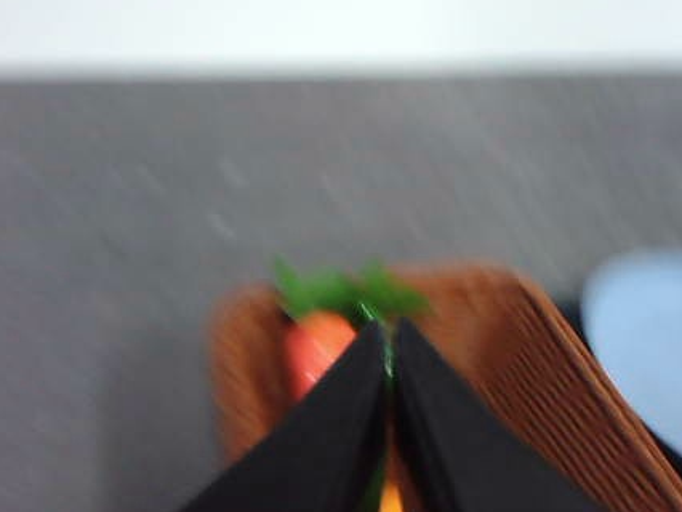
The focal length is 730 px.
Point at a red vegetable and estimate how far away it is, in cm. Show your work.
Location: (319, 338)
Endpoints: (288, 371), (337, 316)
Size in pixels = √((337 − 288)² + (371 − 316)²) = 74 px
True size ≈ 3.6 cm
Depth = focal length × true size / size in pixels = 730 × 3.6 / 74 = 35.5 cm
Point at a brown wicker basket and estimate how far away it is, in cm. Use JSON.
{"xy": [493, 324], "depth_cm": 44.3}
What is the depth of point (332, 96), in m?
0.762
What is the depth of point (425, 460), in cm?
8.4
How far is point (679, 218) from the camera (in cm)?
64.4
